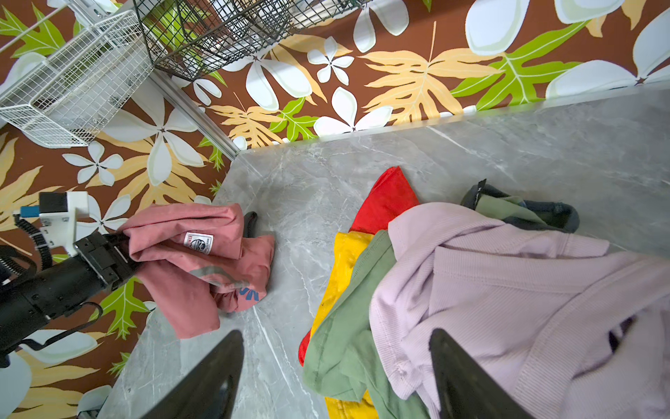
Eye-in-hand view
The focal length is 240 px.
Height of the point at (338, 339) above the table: 2.8 inches
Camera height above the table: 14.8 inches
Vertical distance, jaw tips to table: 11.1 inches
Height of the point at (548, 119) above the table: 0.0 inches
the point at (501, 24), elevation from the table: 5.1 inches
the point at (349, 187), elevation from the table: 0.0 inches
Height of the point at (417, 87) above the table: 2.3 inches
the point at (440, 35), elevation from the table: 5.6 inches
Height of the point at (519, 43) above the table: 3.8 inches
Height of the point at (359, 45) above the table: 6.7 inches
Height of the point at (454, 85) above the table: 1.9 inches
